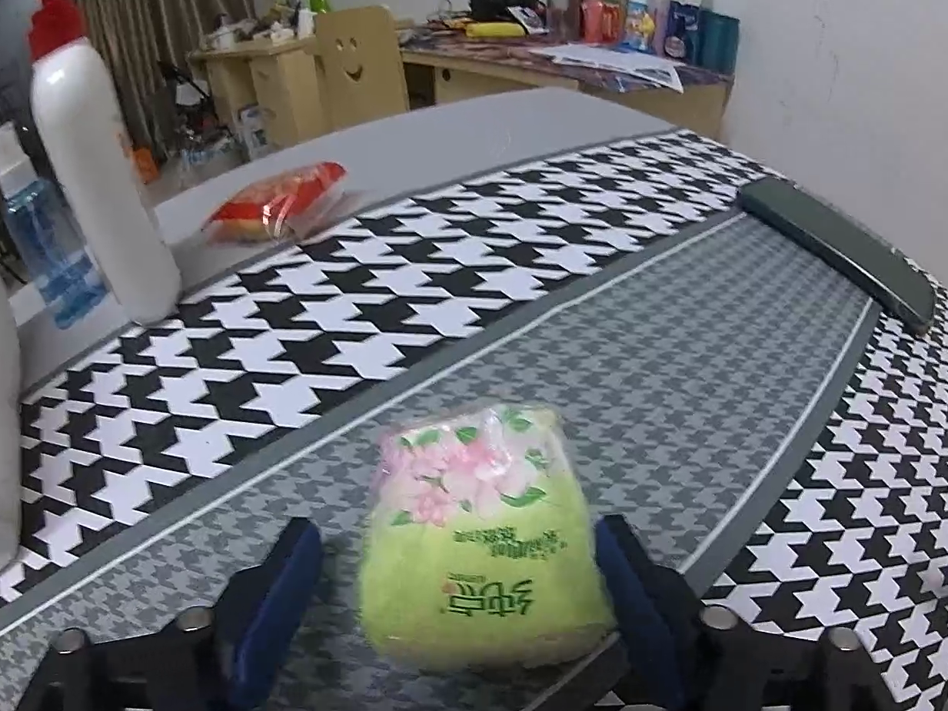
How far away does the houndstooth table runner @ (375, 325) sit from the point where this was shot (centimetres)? 19.0 centimetres.
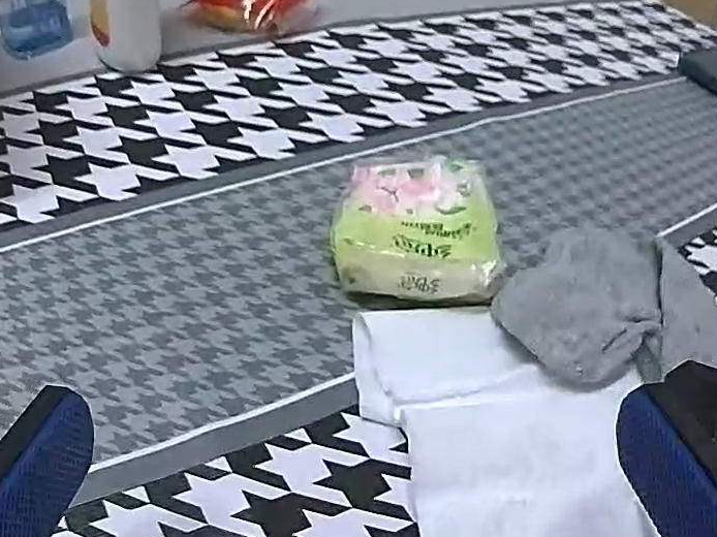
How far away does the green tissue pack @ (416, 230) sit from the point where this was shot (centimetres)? 22.8 centimetres.
